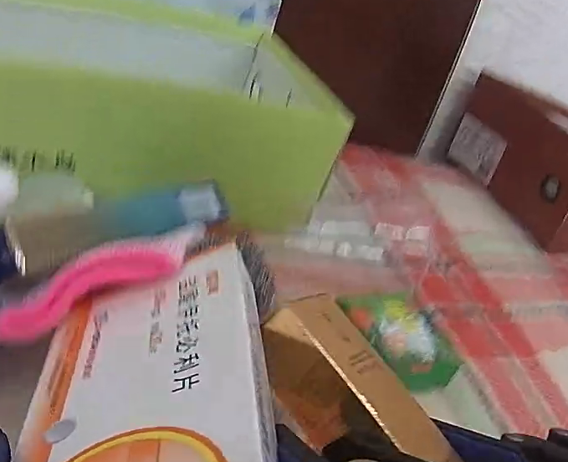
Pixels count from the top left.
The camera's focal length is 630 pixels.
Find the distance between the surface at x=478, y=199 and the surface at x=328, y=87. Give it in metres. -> 0.184
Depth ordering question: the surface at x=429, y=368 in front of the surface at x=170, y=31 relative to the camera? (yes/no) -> yes
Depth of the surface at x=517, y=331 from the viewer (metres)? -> 0.438
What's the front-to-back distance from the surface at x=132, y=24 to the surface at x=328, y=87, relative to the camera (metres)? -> 0.118
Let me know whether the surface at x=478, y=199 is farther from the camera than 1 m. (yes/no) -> no
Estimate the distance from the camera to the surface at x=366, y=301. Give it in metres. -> 0.352
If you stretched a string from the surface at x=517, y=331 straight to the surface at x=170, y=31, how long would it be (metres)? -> 0.343
